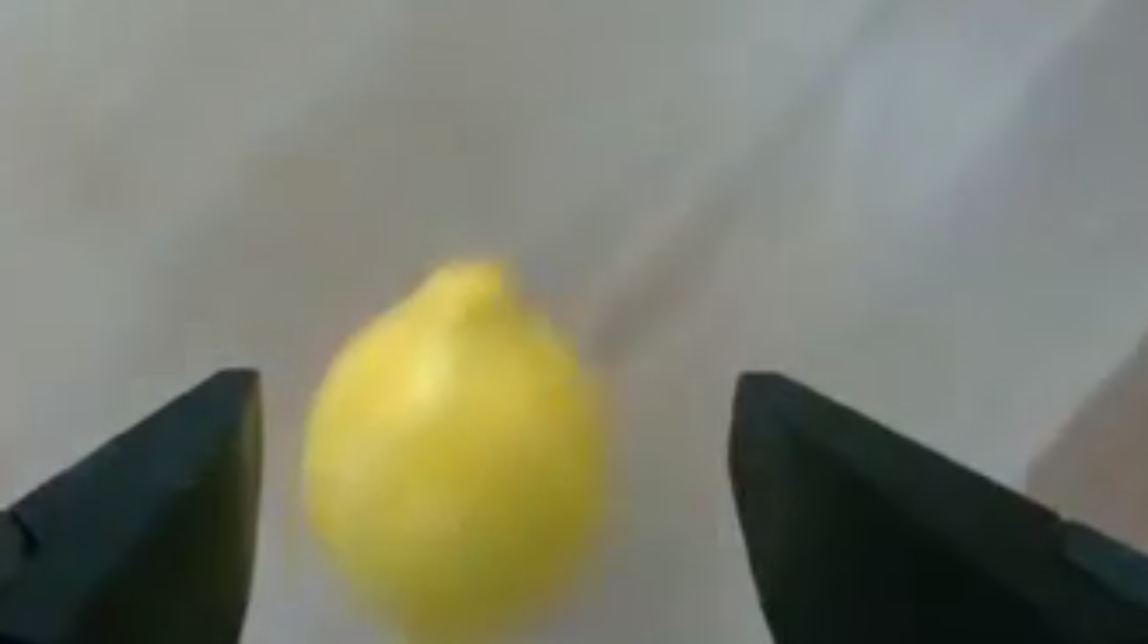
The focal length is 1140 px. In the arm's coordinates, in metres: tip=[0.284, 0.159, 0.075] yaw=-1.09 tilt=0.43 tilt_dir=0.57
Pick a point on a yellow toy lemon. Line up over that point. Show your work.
Yellow toy lemon: at (453, 463)
Going straight down, the gripper lands at: (509, 403)
Gap right in the image: about -0.008 m
Gap up in the image: about -0.007 m
Image right, in the arm's axes = (cos(yaw), sin(yaw)) = (cos(-1.09), sin(-1.09)) = (0.462, -0.887)
Image up, in the arm's axes = (-sin(yaw), cos(yaw)) = (0.887, 0.462)
Move = gap right * image right + gap up * image up = -0.008 * (0.462, -0.887) + (-0.007) * (0.887, 0.462) = (-0.010, 0.004) m
New position = tip + move = (0.284, 0.159) + (-0.010, 0.004) = (0.274, 0.163) m
Length of the move = sqrt((-0.010)^2 + 0.004^2) = 0.011 m
Lined up before moving (within 0.02 m)? 0.011 < 0.02, so yes
